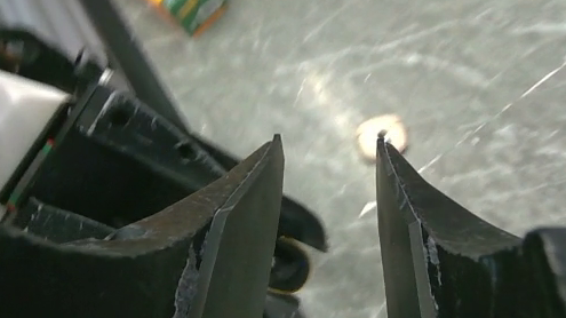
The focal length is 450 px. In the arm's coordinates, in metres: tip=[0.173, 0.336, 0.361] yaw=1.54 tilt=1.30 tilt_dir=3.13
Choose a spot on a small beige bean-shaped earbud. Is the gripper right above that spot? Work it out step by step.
Small beige bean-shaped earbud: pixel (387, 127)
Spot straight below the gripper: (366, 251)
Gap right in the picture ~ 0.024 m
Gap up in the picture ~ 0.126 m
Picture right, in the arm's axes = (cos(yaw), sin(yaw)) = (cos(1.54), sin(1.54)) = (0.031, 1.000)
Picture up, in the arm's axes = (-sin(yaw), cos(yaw)) = (-1.000, 0.031)
Move = gap right * picture right + gap up * picture up = 0.024 * (0.031, 1.000) + 0.126 * (-1.000, 0.031) = (-0.125, 0.028) m
Goal = tip + move = (0.173, 0.336) + (-0.125, 0.028) = (0.048, 0.364) m
Length of the move = sqrt((-0.125)**2 + 0.028**2) = 0.128 m
Lined up (within 0.02 m)? 0.128 >= 0.02, so no
